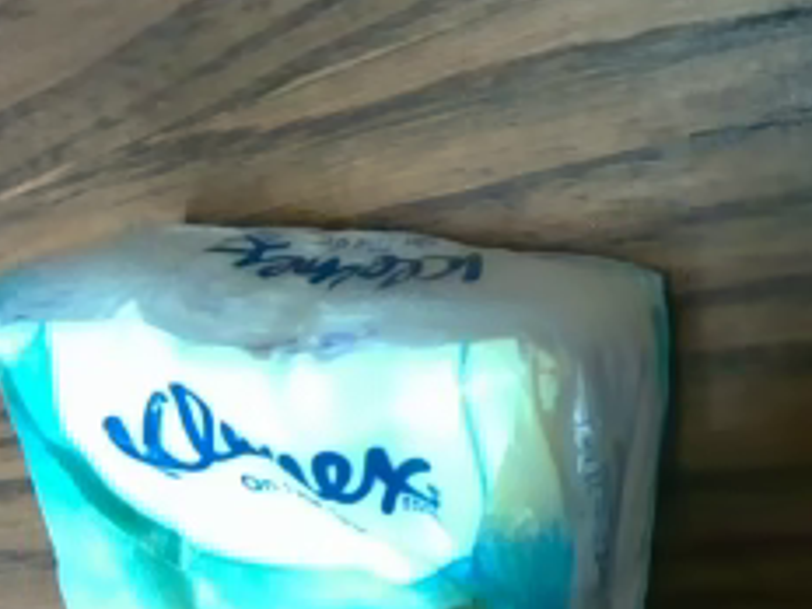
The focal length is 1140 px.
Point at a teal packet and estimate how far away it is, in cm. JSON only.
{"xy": [341, 414], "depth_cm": 8.1}
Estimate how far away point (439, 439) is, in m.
0.08
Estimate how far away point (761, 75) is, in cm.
8.5
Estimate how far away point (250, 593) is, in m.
0.09
